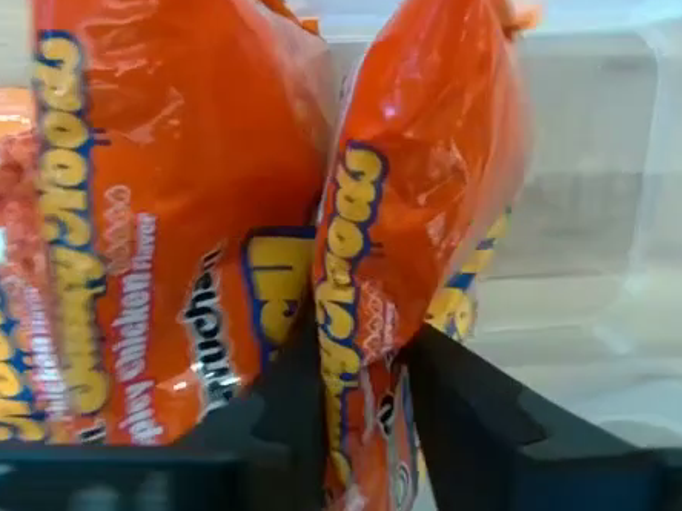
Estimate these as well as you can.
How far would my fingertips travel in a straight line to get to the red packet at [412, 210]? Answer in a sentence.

The gap from the gripper tips to the red packet at [412, 210] is around 46 mm.

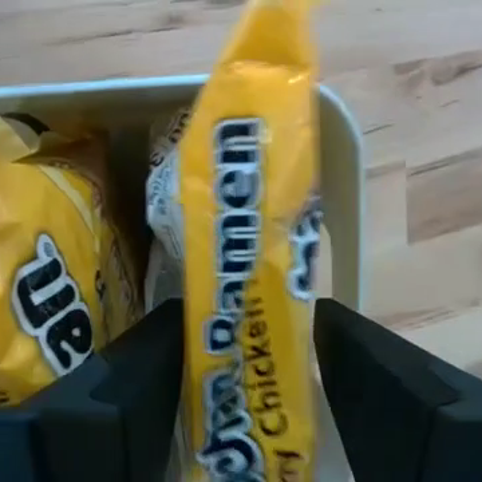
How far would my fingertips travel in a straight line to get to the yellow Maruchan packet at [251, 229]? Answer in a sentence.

The gap from the gripper tips to the yellow Maruchan packet at [251, 229] is around 41 mm.

